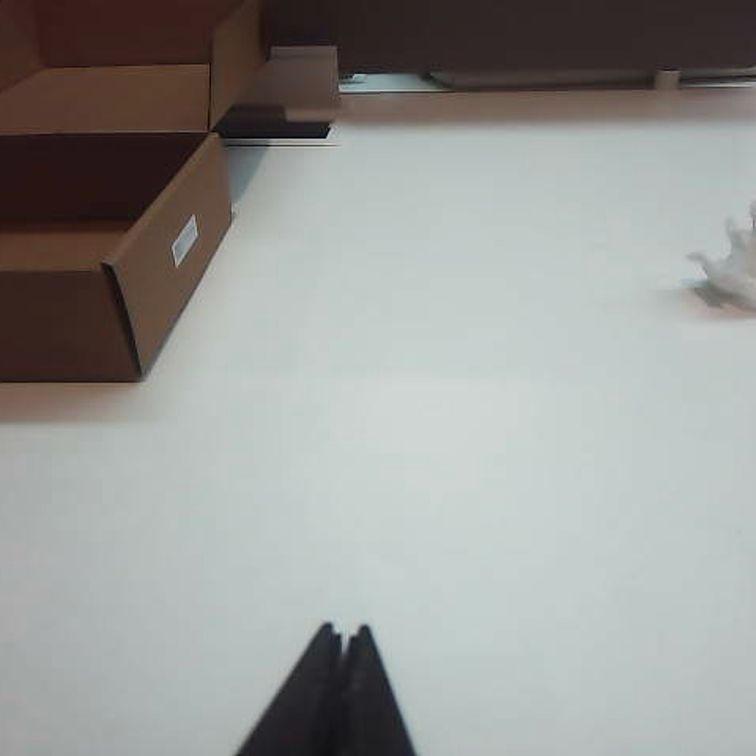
To slide the box at [60, 252] away from the centre of the photo, which side of it should I push, left or right?
right
If arms enter from the left and right edges of the photo and the nearer arm always does the grasp, should the right arm take the box at [60, 252]?
no
Which side of the paper ball at [745, 265] do I put my fingers on to slide it closer to the gripper, left or right, in the camera view?
right
